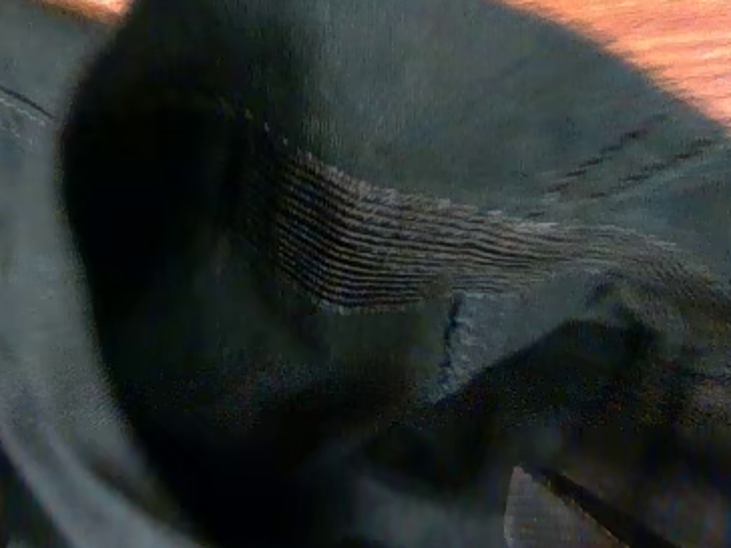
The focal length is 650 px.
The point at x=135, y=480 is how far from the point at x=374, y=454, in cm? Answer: 6.0 centimetres
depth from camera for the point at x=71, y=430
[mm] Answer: 157 millimetres
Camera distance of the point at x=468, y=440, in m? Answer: 0.148 metres
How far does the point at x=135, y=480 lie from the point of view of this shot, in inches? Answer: 6.2 inches
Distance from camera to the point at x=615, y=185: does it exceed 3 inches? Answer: Yes
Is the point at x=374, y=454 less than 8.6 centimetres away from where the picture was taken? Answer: No
